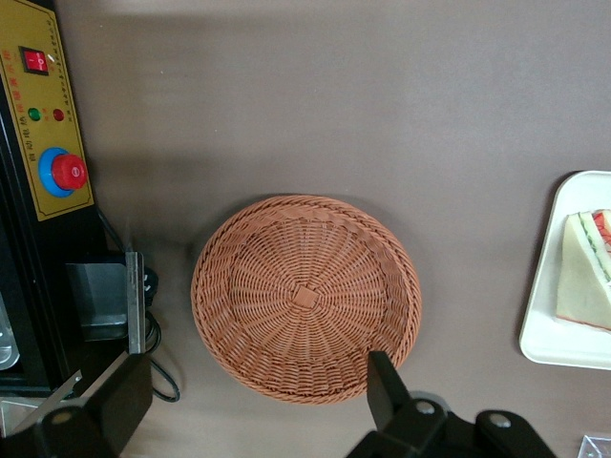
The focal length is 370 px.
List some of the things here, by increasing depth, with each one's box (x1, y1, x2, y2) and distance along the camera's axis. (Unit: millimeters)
- black machine: [0, 0, 124, 396], 423 mm
- sandwich: [557, 210, 611, 330], 435 mm
- white rectangular plate: [520, 171, 611, 369], 509 mm
- round wicker basket: [191, 196, 421, 404], 511 mm

